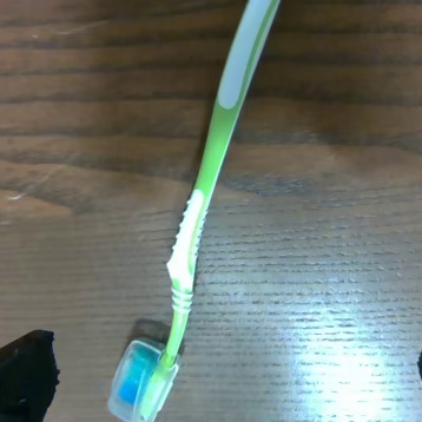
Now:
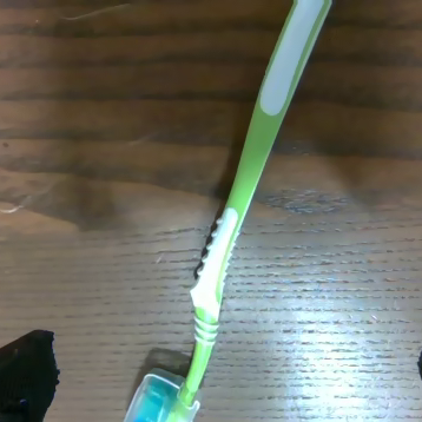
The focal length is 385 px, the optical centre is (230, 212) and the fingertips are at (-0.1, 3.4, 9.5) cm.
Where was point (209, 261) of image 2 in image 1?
[180, 237]
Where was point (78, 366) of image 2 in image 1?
[74, 336]
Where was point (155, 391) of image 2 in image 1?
[139, 355]
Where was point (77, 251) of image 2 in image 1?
[71, 232]
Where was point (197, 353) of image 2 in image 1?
[175, 320]
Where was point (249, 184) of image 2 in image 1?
[212, 170]
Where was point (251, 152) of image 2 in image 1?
[213, 142]
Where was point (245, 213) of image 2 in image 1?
[211, 196]
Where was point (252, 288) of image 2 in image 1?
[222, 263]
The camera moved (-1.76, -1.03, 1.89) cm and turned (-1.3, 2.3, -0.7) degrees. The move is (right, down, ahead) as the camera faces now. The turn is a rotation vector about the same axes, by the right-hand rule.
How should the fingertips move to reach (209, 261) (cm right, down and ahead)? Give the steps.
Same point in image 1: (180, 237)
Lens distortion: small
Without the rotation = (180, 237) rotated by (1.3, -2.3, 0.7) degrees = (164, 228)
Shift in x = 164 - 209 = -45 px
Pixels from centre = 164 - 230 = -66 px
Depth = (focal length * move right - pixels from centre * move ahead) / shift = (385 * (-1.76) - (-66) * 1.89) / (-45) = (-677.6 - (-124.74)) / (-45) = -552.86 / (-45) = 12.3 cm
Right of the camera = (x - centre x) * depth / focal length = (209 - 230) * 12.3 / 385 = -0.7 cm
Down from the camera = (y - centre y) * depth / focal length = (261 - 212) * 12.3 / 385 = 1.6 cm
Offset = (right, down, depth) - fingertips = (-0.7, 1.6, 12.3) - (-0.1, 3.4, 9.5) = (-0.6, -1.8, 2.8) cm
Between the fingers? no
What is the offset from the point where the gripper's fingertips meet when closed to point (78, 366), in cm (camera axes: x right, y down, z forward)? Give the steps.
Same point in image 1: (74, 336)
Lens distortion: small
Without the rotation = (74, 336) rotated by (1.3, -2.3, 0.7) degrees = (55, 326)
Shift in y = 326 - 366 = -40 px
Pixels from centre = 326 - 212 = 114 px
Depth = (focal length * move down - pixels from centre * move ahead) / shift = (385 * (-1.03) - 114 * 1.89) / (-40) = (-396.55 - 215.46) / (-40) = -612.01 / (-40) = 15.3 cm
Right of the camera = (x - centre x) * depth / focal length = (78 - 230) * 15.3 / 385 = -6.0 cm
Down from the camera = (y - centre y) * depth / focal length = (366 - 212) * 15.3 / 385 = 6.1 cm
Offset = (right, down, depth) - fingertips = (-6.0, 6.1, 15.3) - (-0.1, 3.4, 9.5) = (-5.9, 2.7, 5.8) cm
Between the fingers? no
